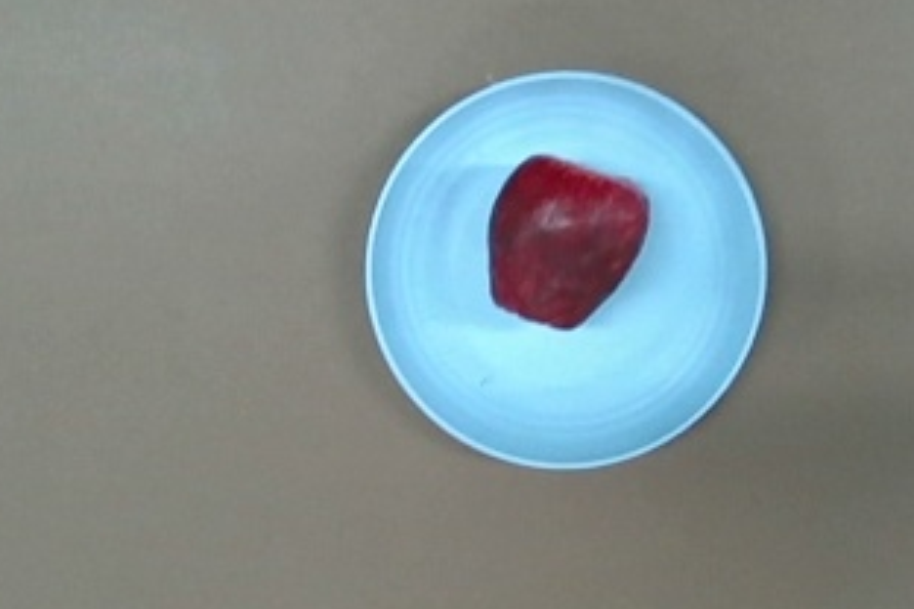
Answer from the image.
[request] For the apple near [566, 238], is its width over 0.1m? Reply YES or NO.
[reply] NO
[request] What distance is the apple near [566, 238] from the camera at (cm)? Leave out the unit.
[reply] 51.7
